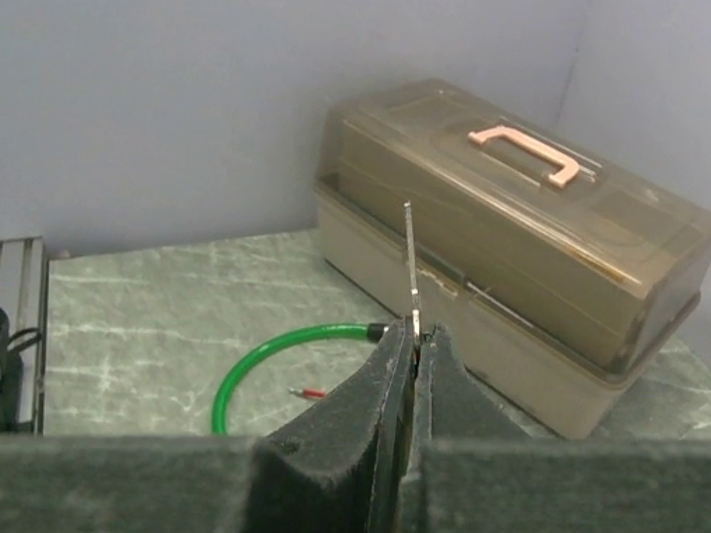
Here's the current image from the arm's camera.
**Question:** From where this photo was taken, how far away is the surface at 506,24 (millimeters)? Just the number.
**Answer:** 788

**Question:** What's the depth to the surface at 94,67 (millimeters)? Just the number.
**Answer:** 678

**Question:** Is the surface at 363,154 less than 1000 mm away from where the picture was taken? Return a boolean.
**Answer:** true

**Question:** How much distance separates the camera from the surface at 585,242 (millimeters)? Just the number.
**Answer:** 516

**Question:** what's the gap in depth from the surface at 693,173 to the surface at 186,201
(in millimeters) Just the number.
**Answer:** 126

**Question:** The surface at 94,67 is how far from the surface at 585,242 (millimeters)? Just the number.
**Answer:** 536

